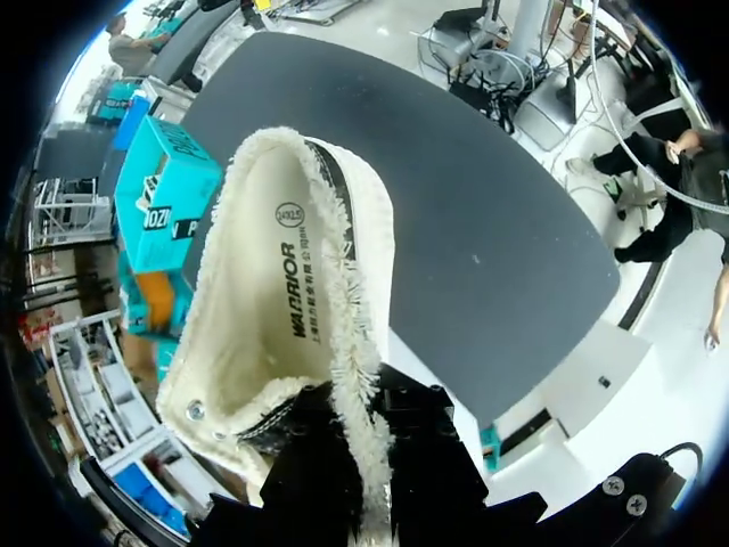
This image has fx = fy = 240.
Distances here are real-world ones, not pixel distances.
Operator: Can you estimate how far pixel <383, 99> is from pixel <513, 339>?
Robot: 466mm
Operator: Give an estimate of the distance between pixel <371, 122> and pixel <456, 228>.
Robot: 230mm
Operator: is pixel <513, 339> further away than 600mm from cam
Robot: No
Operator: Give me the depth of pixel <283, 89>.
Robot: 377mm
